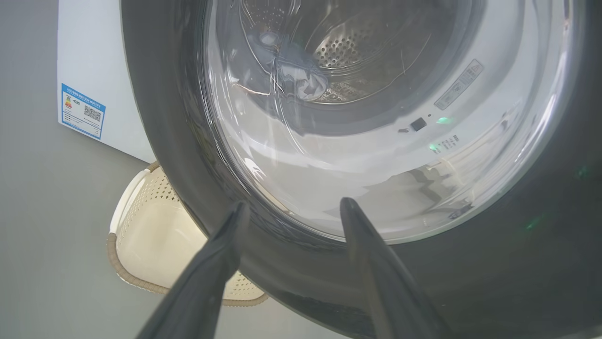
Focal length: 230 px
- please estimate depth for pixel (103, 71)
- 31 cm
- So how far away from us is pixel (249, 310) in this picture?
- 48 cm
- which is deeper pixel (162, 21) or pixel (149, 274)
- Pixel (149, 274)
- Tell me the distance between the camera and pixel (348, 116).
- 40 cm
- How far back from the lens is pixel (62, 299)?
- 31 cm
